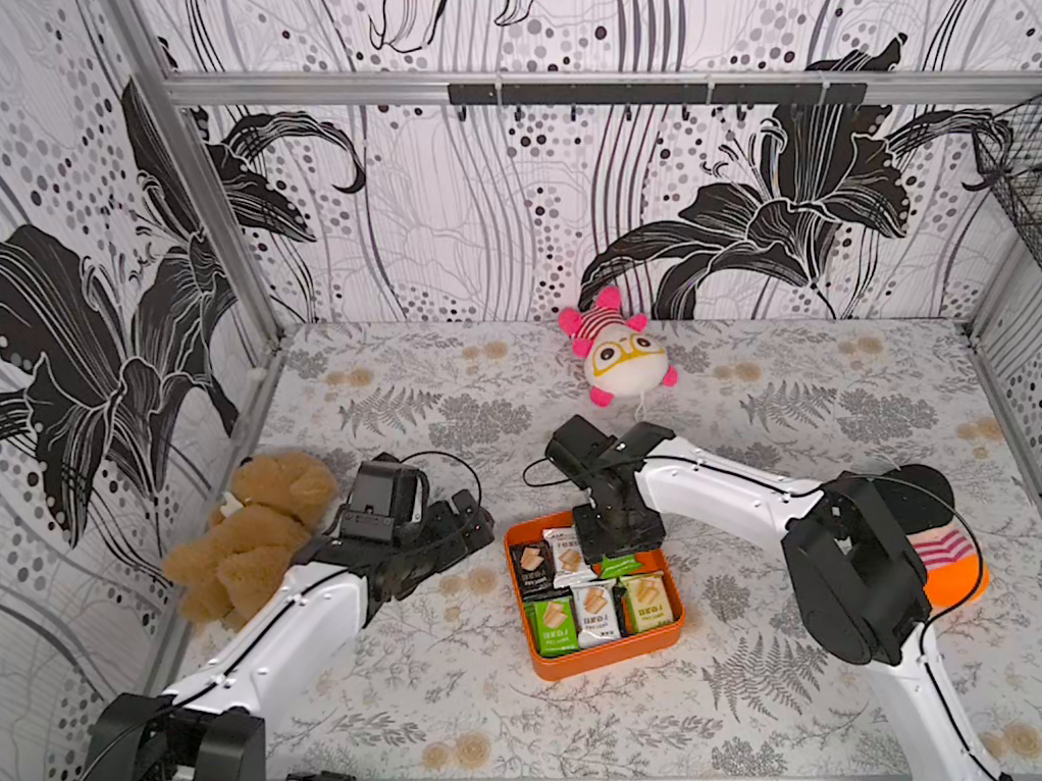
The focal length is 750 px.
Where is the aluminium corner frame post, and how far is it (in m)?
(190, 158), 0.995 m
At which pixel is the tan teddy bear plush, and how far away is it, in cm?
(277, 496), 93.0 cm
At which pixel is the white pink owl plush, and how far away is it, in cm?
(620, 358), 109.8 cm
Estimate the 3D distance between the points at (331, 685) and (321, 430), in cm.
38.7
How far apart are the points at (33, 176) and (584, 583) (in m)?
0.729
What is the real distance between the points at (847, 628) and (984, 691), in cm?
43.1
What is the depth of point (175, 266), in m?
1.008
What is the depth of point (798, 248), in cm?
116.2
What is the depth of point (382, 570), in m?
0.641
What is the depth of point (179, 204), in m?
1.014
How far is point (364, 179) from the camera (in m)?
1.060
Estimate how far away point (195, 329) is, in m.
1.057
